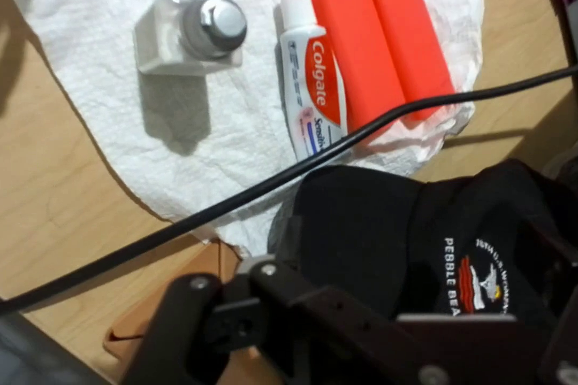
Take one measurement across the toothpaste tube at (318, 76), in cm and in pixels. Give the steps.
Actual size ≈ 3.4 cm
Opposite edges: (284, 81), (340, 74)
Apparent size = √((340 − 284)² + (81 − 74)²) = 56 px
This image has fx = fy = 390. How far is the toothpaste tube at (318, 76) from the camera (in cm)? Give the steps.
Depth = focal length × actual size ÷ apparent size = 390 × 3.4 ÷ 56 = 23.7 cm
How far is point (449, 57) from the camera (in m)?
0.279
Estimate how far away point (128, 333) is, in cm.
17.9
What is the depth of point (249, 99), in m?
0.214
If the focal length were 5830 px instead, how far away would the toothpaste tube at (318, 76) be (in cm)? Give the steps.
Depth = focal length × actual size ÷ apparent size = 5830 × 3.4 ÷ 56 = 354.0 cm
